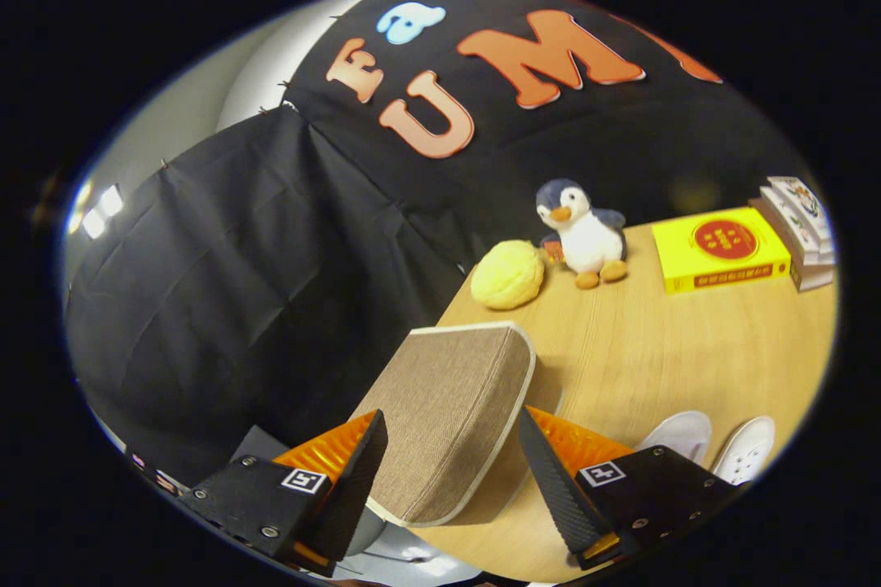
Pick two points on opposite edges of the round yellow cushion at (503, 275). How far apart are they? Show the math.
True size ≈ 14.6 cm
Edge pixels: (473, 275), (543, 275)
Size in the image = 543 − 473 = 70 px
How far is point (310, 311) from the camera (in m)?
0.883
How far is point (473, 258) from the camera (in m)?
1.106
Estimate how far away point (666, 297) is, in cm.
32.0
